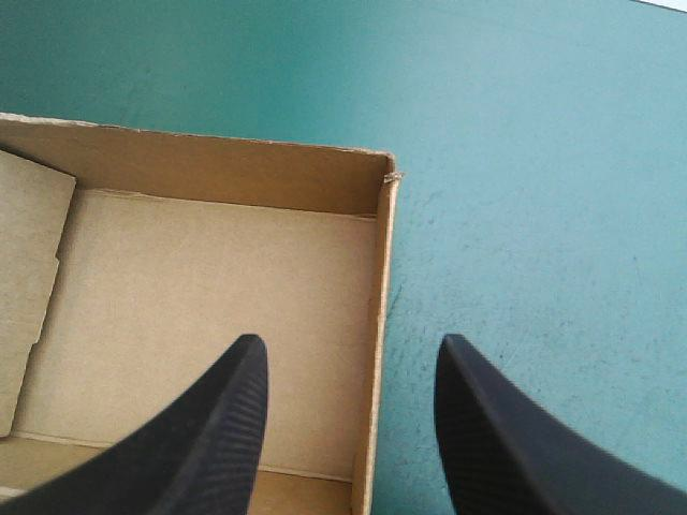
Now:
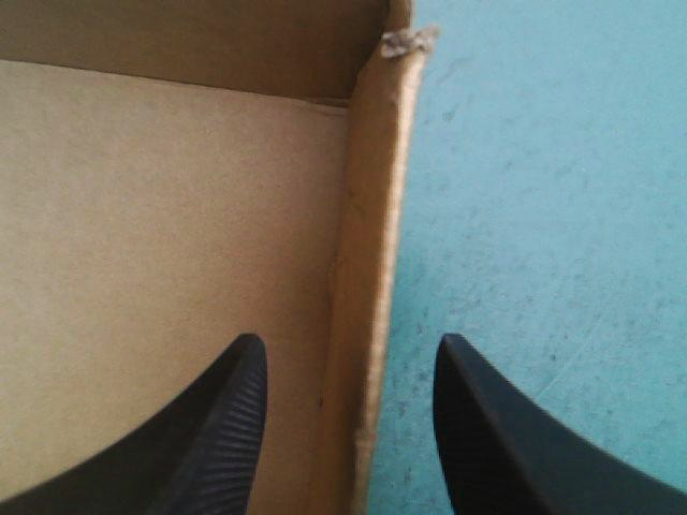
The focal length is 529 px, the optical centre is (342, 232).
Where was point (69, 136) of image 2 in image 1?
[231, 237]
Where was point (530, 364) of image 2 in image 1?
[488, 360]
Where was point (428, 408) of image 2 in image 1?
[428, 387]
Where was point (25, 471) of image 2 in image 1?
hidden
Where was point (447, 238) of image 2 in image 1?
[433, 287]
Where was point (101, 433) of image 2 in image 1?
hidden
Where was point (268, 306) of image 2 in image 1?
[334, 326]
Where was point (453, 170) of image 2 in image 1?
[435, 250]
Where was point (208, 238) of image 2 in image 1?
[301, 289]
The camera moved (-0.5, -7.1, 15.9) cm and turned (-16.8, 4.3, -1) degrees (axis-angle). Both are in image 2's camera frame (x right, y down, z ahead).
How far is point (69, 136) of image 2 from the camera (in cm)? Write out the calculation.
Match in image 1: (231, 237)
Lens distortion: small
With the camera's turn undone = (231, 237) rotated by (16.8, -4.3, 1) degrees = (184, 74)
Disparity in x = 184 - 69 = 115 px
Pixels from centre = 184 - 342 = -158 px
Depth = (focal length * move right - pixels from centre * move ahead) / disparity = (529 * (-0.5) - (-158) * 15.9) / 115 = (-264.5 - (-2512.2)) / 115 = 2247.7 / 115 = 19.5 cm
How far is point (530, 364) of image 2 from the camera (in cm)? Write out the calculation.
Match in image 1: (488, 360)
Lens distortion: small
With the camera's turn undone = (488, 360) rotated by (16.8, -4.3, 1) degrees = (442, 204)
Disparity in y = 204 - 364 = -160 px
Pixels from centre = 204 - 232 = -28 px
Depth = (focal length * move down - pixels from centre * move ahead) / disparity = (529 * (-7.1) - (-28) * 15.9) / (-160) = (-3755.9 - (-445.2)) / (-160) = -3310.7 / (-160) = 20.7 cm
